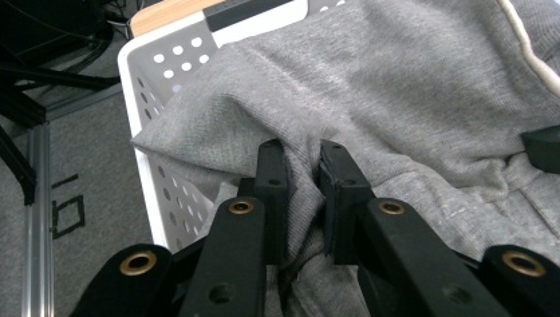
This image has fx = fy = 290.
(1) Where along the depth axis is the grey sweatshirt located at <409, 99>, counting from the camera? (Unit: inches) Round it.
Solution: 6 in
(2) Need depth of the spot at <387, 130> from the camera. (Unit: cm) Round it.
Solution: 15 cm
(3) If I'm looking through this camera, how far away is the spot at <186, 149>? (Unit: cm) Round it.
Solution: 11 cm
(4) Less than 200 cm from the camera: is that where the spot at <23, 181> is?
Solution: yes
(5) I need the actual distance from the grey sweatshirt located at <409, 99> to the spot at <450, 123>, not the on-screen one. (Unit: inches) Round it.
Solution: 1 in
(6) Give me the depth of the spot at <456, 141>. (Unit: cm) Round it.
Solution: 14 cm
